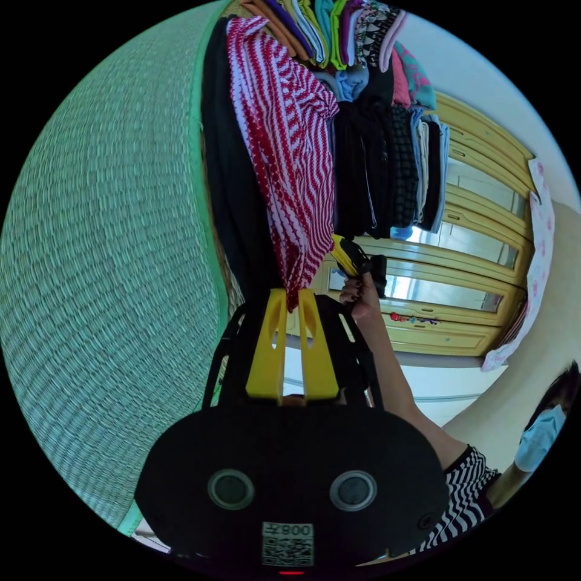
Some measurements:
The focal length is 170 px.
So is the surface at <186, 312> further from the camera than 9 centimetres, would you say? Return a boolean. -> True
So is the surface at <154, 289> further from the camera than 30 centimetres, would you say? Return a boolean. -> False
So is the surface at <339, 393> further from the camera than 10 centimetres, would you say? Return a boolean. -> False
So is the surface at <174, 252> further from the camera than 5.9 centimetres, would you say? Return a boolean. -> True
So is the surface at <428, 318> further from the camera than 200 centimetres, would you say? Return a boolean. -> False
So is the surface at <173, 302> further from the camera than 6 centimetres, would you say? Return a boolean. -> True
